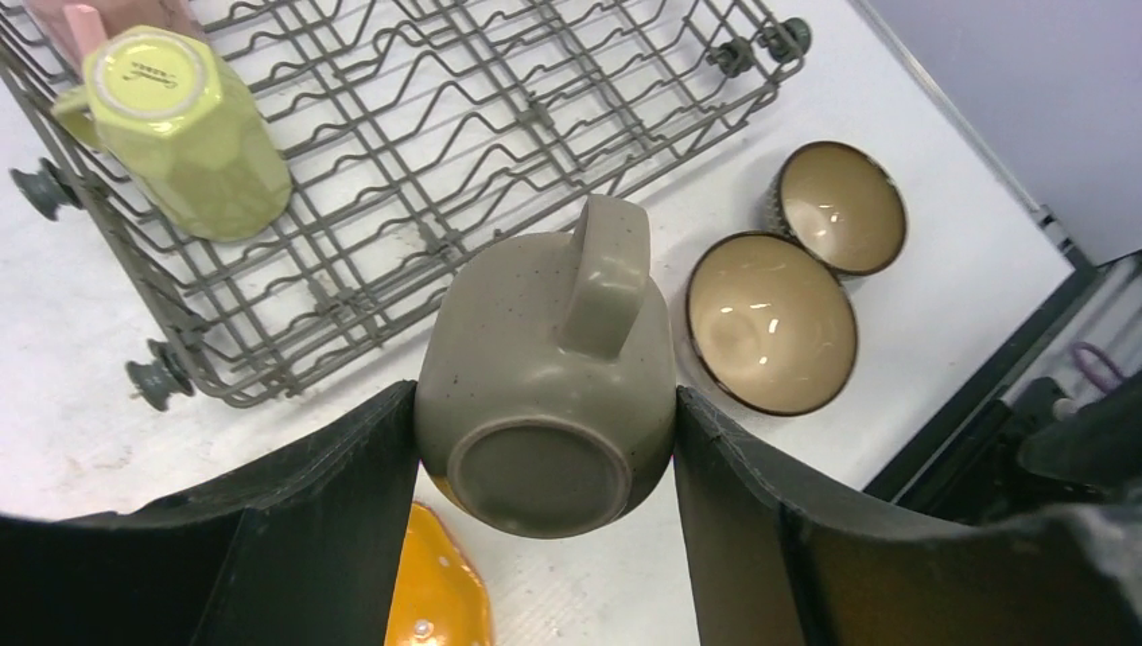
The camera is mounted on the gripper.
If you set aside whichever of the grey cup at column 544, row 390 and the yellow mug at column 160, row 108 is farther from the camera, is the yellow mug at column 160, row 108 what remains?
no
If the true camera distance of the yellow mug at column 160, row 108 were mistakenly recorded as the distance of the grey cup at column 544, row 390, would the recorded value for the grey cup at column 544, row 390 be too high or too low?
too high
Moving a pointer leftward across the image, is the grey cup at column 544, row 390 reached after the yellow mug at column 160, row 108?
no
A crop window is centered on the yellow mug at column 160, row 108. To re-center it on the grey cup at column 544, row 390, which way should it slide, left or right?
right
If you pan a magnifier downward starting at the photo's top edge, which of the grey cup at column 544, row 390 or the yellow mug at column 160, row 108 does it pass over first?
the yellow mug
